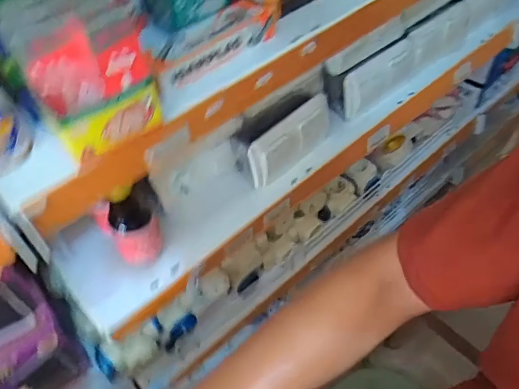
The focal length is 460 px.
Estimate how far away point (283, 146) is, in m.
0.653
